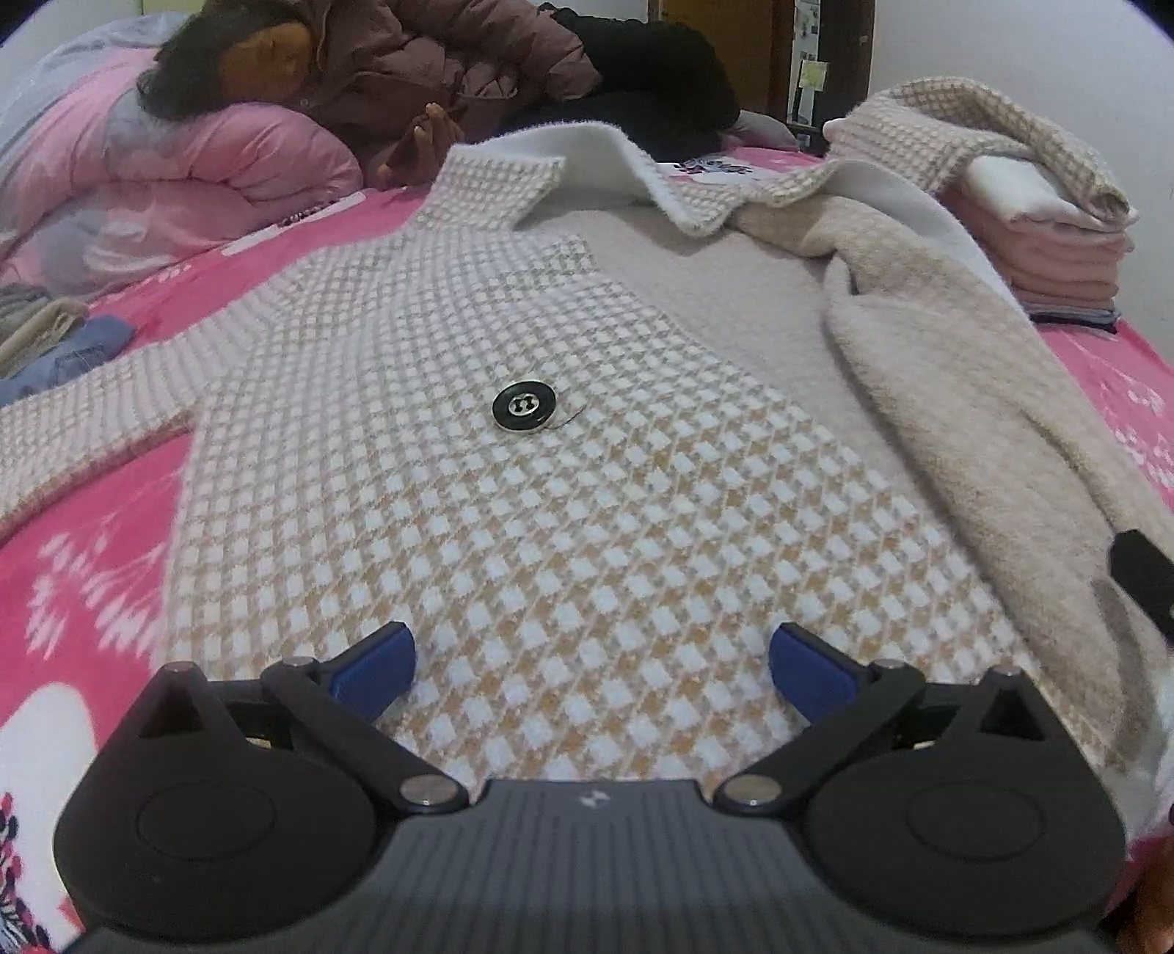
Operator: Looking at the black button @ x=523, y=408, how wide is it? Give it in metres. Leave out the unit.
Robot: 0.028
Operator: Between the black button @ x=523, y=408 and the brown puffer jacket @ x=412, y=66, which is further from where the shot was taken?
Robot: brown puffer jacket
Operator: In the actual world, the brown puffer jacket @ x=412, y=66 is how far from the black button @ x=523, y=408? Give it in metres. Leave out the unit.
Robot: 0.704
